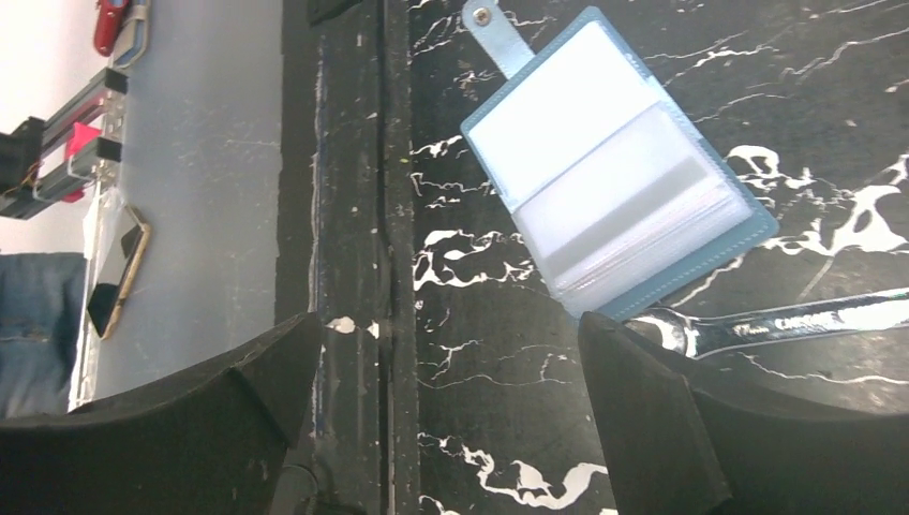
How far to go forward till I'm level with the card holder at (636, 211) in centimeters? Number only.
=> 7.8
how far is the hand from the chrome open-ended wrench at (696, 337) at the finger tips
Use centimeters. Number only.
=> 13.5
To get my fingers lined up with the card holder at (636, 211), which way and how far do I move sideways in centimeters? Number only. Use signs: + is right.
=> +8.9
